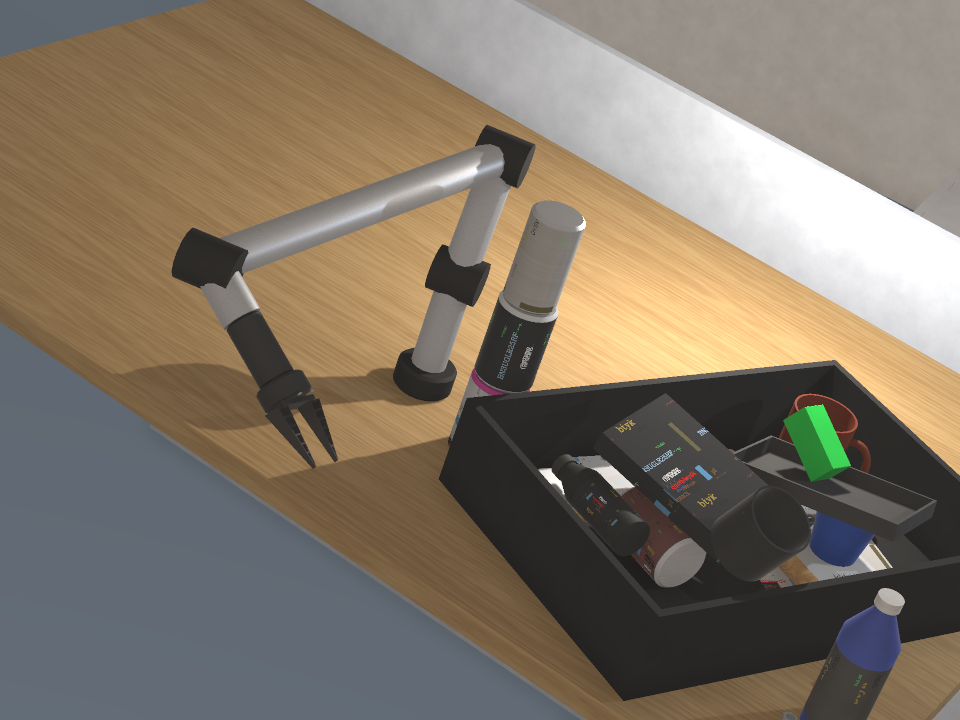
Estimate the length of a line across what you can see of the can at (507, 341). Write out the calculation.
True span ≈ 7.4 cm
Endpoints: (485, 334), (543, 354)
Span in the image = √((543 − 485)² + (354 − 334)²) = 61 px
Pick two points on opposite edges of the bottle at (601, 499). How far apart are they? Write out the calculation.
True span ≈ 4.8 cm
Endpoints: (583, 517), (613, 489)
Span in the image = √((613 − 583)² + (517 − 489)²) = 41 px
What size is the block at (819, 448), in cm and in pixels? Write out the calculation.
True span ≈ 9.0 cm
Endpoints: (801, 409), (832, 476)
Span in the image = √((832 − 801)² + (476 − 409)²) = 74 px
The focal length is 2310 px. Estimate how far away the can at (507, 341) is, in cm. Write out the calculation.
Depth = focal length × true span ÷ span in the image = 2310 × 7.4 ÷ 61 = 280.2 cm
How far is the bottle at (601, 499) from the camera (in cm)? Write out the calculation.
Depth = focal length × true span ÷ span in the image = 2310 × 4.8 ÷ 41 = 270.4 cm
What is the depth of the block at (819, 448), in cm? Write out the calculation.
Depth = focal length × true span ÷ span in the image = 2310 × 9.0 ÷ 74 = 280.9 cm
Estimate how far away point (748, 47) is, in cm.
628.0
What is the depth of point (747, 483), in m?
2.743
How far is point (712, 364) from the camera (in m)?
3.201
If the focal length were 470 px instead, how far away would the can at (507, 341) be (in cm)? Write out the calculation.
Depth = focal length × true span ÷ span in the image = 470 × 7.4 ÷ 61 = 57.0 cm
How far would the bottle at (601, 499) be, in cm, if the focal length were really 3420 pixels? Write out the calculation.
Depth = focal length × true span ÷ span in the image = 3420 × 4.8 ÷ 41 = 400.4 cm
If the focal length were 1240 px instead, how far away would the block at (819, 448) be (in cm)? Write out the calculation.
Depth = focal length × true span ÷ span in the image = 1240 × 9.0 ÷ 74 = 150.8 cm
